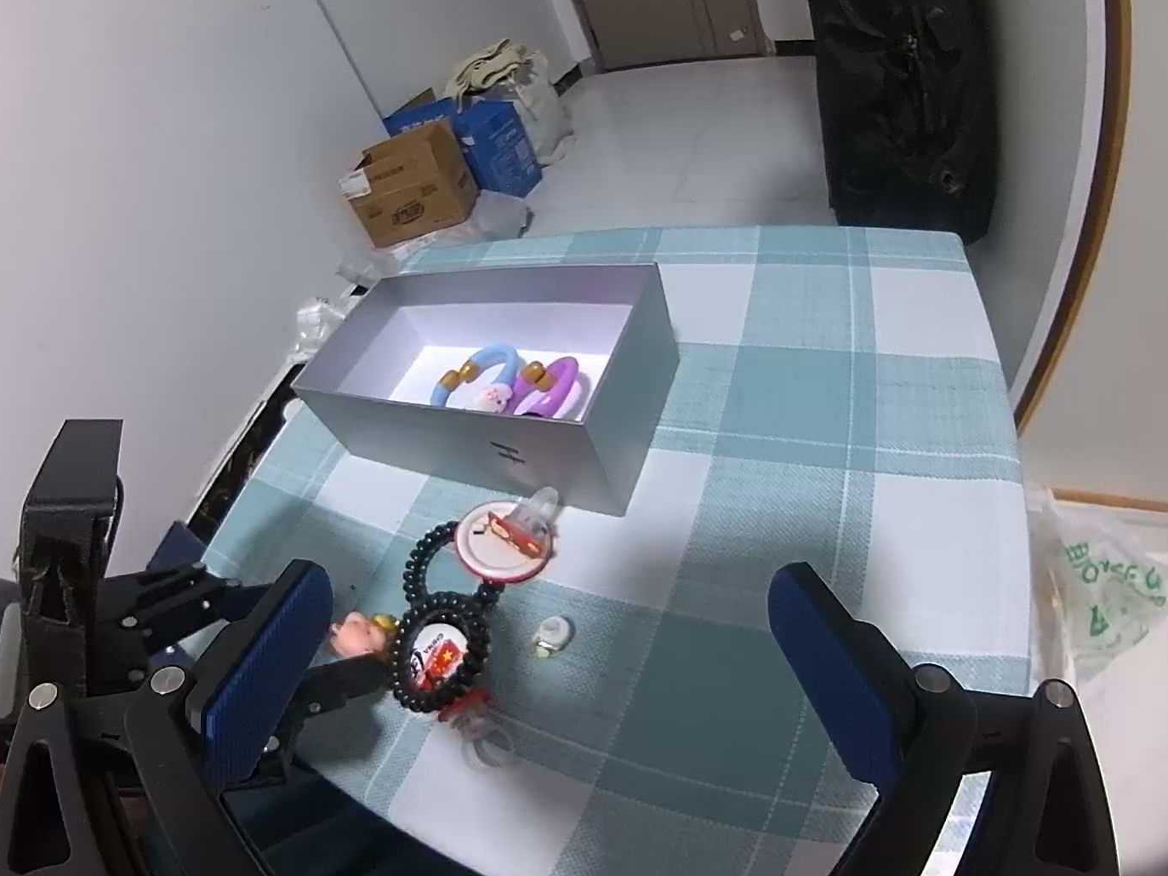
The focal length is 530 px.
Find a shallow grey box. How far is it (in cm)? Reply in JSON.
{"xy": [414, 326], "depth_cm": 34.3}
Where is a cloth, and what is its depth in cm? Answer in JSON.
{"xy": [835, 426], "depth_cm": 21.2}
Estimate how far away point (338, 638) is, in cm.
20.5
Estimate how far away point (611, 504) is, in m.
0.22
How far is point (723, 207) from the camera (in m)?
1.11
